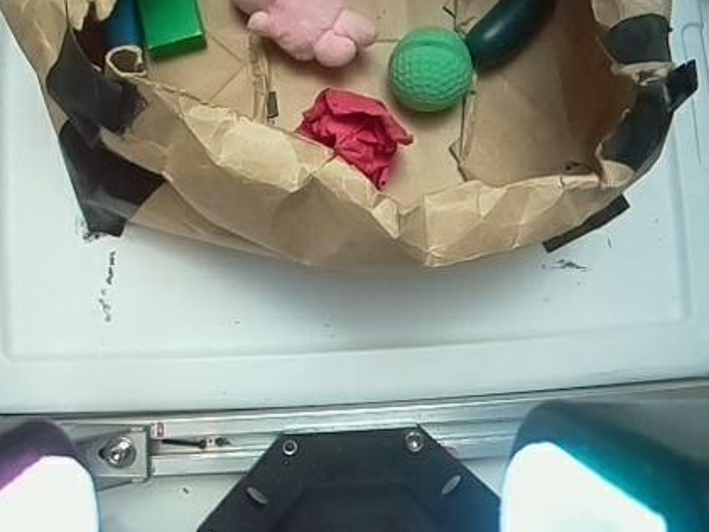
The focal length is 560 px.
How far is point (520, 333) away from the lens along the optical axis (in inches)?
11.63

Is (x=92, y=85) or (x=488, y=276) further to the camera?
(x=488, y=276)

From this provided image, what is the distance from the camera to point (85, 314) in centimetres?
26.9

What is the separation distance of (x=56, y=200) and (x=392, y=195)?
0.573 ft

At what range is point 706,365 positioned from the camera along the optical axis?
0.30 meters

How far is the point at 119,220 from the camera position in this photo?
0.27m

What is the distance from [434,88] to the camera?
0.27m

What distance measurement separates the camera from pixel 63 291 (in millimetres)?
269

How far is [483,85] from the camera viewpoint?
0.30 meters

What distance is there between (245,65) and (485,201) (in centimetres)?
15.9

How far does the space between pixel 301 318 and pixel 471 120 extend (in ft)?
0.44

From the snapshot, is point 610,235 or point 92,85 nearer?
point 92,85

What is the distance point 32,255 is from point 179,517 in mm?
154

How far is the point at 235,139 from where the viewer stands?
0.600 ft

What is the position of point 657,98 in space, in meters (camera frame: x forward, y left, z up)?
(0.194, -0.102, 0.056)

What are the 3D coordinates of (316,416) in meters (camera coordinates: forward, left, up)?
(0.279, 0.018, -0.075)

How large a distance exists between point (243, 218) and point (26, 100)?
0.17 m

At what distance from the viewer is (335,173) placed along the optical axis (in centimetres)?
18.2

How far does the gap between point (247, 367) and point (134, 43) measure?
0.17m

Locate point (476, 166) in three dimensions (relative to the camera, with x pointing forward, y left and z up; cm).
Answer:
(29.7, -6.4, 5.2)
